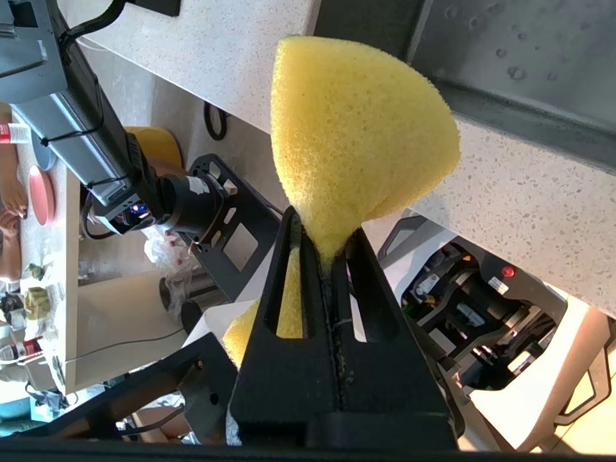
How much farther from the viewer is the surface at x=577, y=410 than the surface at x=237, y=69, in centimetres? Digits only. 38.6
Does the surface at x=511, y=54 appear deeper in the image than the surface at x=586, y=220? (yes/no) Yes
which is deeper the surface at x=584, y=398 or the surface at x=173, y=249 surface at x=173, y=249
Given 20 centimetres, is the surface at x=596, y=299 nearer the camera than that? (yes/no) No
